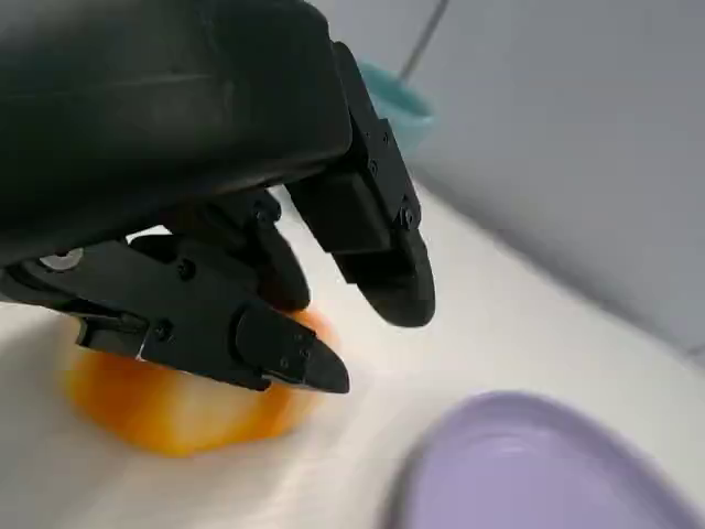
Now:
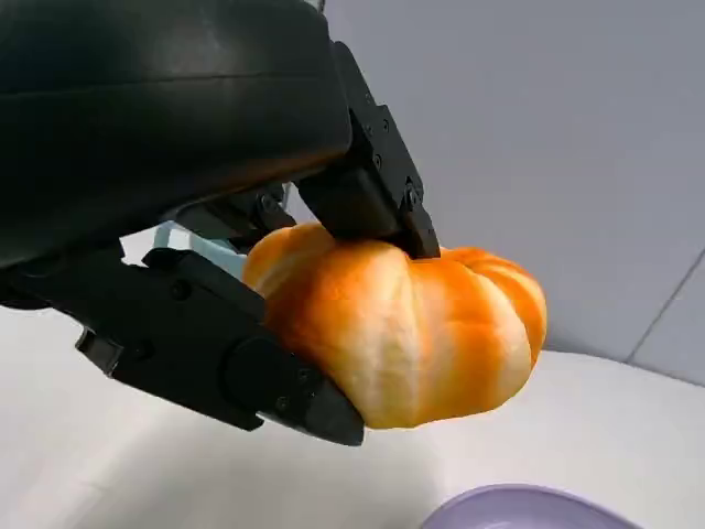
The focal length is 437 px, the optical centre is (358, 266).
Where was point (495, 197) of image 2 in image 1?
[576, 143]
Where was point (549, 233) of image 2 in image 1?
[617, 196]
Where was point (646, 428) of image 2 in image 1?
[639, 406]
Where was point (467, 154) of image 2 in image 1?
[566, 88]
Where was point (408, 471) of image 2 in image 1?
[411, 358]
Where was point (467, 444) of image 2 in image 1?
[471, 357]
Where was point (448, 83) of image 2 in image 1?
[579, 0]
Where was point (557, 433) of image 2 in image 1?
[556, 380]
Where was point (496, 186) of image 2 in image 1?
[582, 131]
